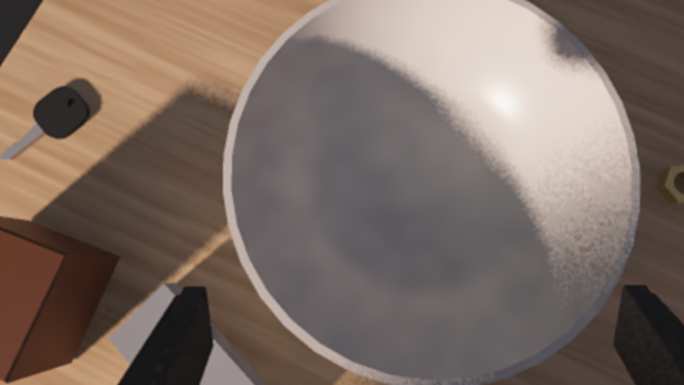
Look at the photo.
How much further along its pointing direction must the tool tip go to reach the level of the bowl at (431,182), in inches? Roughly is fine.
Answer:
That'd be 5 in.
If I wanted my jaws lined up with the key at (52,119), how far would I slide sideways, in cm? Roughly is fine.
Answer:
About 16 cm to the left.
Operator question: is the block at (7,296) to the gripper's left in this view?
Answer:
Yes
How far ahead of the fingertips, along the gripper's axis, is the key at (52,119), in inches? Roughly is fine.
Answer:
5 in along the approach axis.
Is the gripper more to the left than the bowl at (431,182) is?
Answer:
Yes
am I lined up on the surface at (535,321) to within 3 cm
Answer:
No
